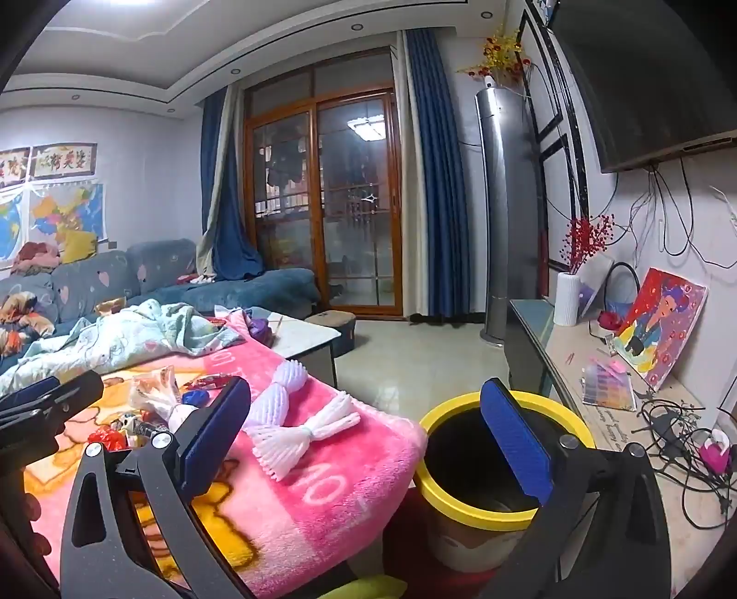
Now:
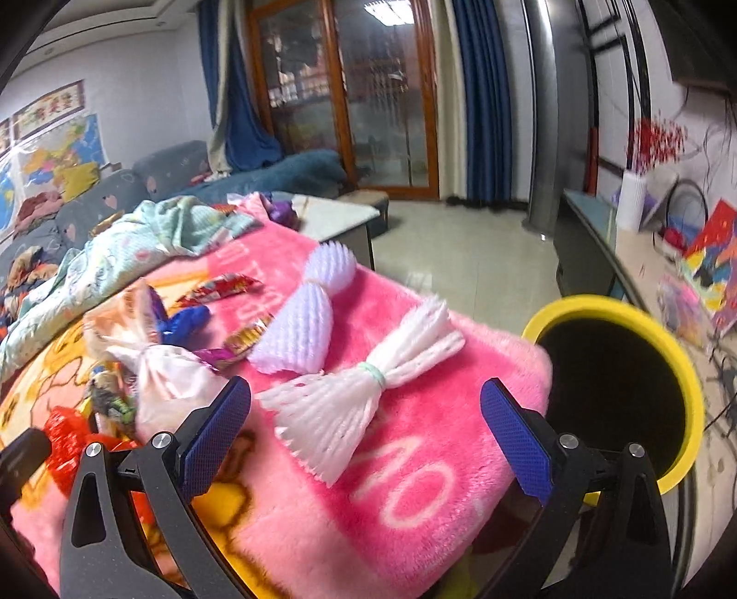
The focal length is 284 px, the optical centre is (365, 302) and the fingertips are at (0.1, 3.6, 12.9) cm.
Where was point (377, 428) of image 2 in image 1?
[307, 459]
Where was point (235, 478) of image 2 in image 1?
[224, 480]
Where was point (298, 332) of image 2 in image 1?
[267, 409]
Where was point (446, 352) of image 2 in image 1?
[348, 423]
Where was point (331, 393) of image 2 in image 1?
[282, 434]
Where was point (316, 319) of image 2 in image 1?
[278, 403]
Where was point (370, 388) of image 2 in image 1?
[303, 436]
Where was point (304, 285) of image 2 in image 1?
[272, 384]
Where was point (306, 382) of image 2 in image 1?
[269, 427]
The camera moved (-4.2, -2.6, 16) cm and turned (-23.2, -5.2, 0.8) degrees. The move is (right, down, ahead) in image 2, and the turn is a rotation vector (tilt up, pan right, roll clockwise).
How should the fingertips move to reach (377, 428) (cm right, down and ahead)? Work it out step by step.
Same point in image 1: (307, 459)
Lens distortion: too large to triangulate
Estimated depth ≈ 16.0 cm
Right of the camera ≈ 0.7 cm
Down from the camera ≈ 7.7 cm
From the fingertips = (right, down, depth) − fingertips = (0.7, 7.7, 16.0) − (0.1, 3.6, 12.9) = (0.6, 4.1, 3.1) cm
If I closed now, would that point be between the fingertips? no
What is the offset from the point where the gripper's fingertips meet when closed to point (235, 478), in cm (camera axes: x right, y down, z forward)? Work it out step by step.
Same point in image 1: (224, 480)
Lens distortion: too large to triangulate
Estimated depth ≈ 13.5 cm
Right of the camera ≈ -8.0 cm
Down from the camera ≈ 10.8 cm
From the fingertips = (right, down, depth) − fingertips = (-8.0, 10.8, 13.5) − (0.1, 3.6, 12.9) = (-8.1, 7.2, 0.6) cm
If I closed now, would that point be between the fingertips? no
